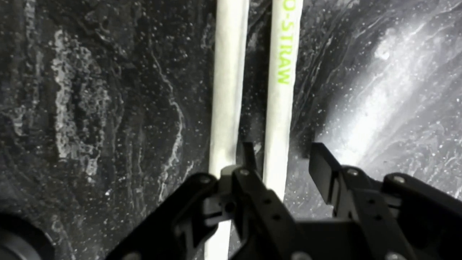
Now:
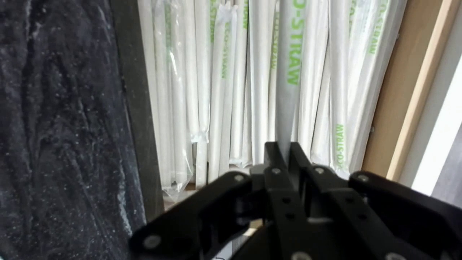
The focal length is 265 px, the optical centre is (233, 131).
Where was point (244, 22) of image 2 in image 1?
out of view
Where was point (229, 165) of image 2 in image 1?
hidden
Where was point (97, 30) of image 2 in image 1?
out of view
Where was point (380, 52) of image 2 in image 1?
out of view
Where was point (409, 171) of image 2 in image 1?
out of view
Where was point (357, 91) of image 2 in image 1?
out of view
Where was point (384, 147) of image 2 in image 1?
out of view
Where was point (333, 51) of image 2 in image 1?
out of view
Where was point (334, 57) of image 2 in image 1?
out of view
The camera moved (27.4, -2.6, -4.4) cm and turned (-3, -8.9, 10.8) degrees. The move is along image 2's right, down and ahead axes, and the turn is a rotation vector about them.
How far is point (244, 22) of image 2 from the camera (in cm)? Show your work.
Same point in image 1: out of view, so can't triangulate
Depth ≈ 26.3 cm
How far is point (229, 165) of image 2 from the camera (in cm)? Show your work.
Same point in image 1: hidden, so can't triangulate
Depth ≈ 34.6 cm
